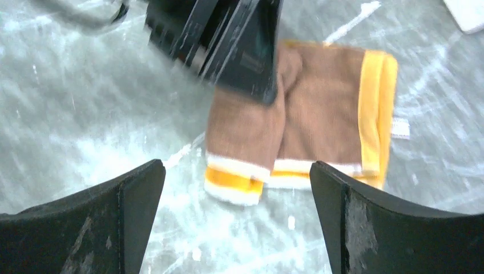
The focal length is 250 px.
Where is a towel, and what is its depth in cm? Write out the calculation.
Position in the image: (325, 124)
Endpoints: (209, 116), (389, 134)
Size in the image = √((389 − 209)² + (134 − 116)²) = 181 px
Actual size ≈ 15.6 cm
Depth = focal length × actual size / size in the image = 250 × 15.6 / 181 = 21.5 cm
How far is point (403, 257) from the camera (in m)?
0.061
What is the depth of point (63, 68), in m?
0.234
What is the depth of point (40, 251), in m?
0.061
